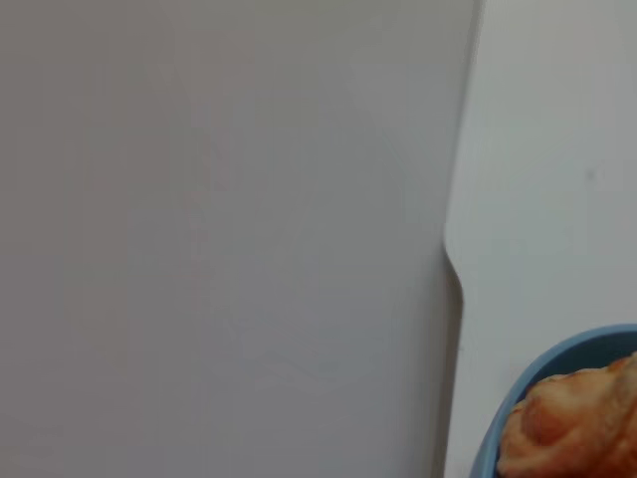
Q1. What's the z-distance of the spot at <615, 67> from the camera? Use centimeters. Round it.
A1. Around 40 cm.

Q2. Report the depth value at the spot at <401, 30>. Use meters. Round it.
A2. Looks like 0.42 m.

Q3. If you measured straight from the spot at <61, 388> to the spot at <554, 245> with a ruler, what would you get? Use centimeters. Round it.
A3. Approximately 30 cm.

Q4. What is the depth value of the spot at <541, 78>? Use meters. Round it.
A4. Maybe 0.44 m.

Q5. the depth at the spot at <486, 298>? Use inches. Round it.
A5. 16 in from the camera.

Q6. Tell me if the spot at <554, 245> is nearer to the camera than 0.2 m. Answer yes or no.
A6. No.

